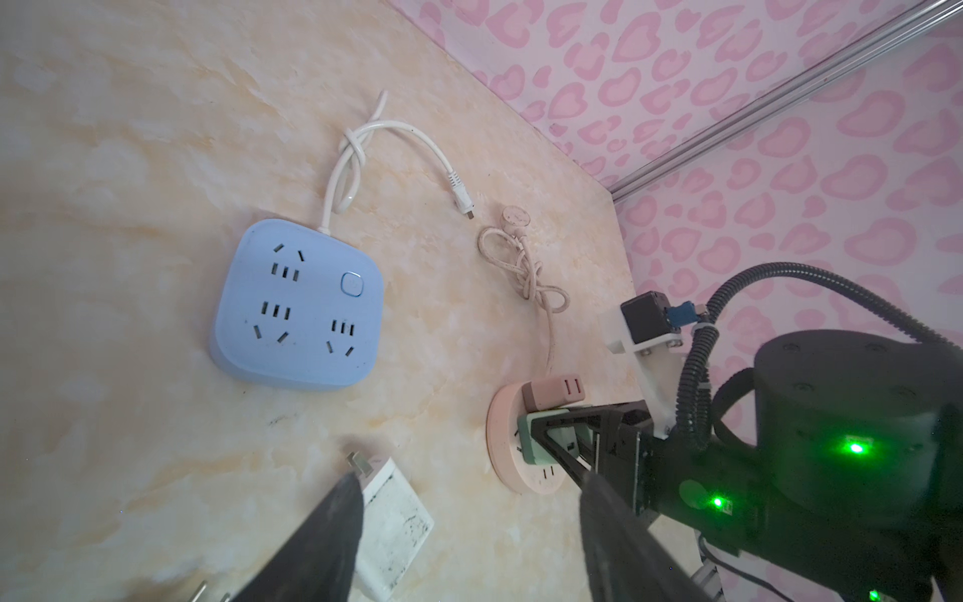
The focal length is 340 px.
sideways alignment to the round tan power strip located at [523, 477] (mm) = right 48
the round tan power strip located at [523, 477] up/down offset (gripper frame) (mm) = down 185
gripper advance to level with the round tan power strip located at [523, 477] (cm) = 14.2
